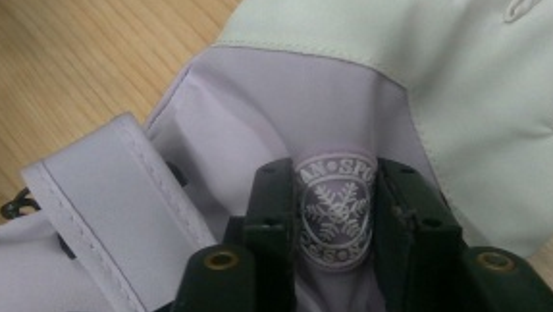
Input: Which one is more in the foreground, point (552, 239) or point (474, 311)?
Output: point (474, 311)
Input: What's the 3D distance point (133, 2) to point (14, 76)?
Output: roughly 6.4 cm
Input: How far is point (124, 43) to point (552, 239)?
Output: roughly 19.2 cm
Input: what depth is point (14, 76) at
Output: roughly 19.5 cm
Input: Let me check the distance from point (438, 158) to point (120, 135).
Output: roughly 8.3 cm
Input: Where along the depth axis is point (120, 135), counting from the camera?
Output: roughly 9.9 cm
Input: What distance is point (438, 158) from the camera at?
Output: roughly 11.4 cm
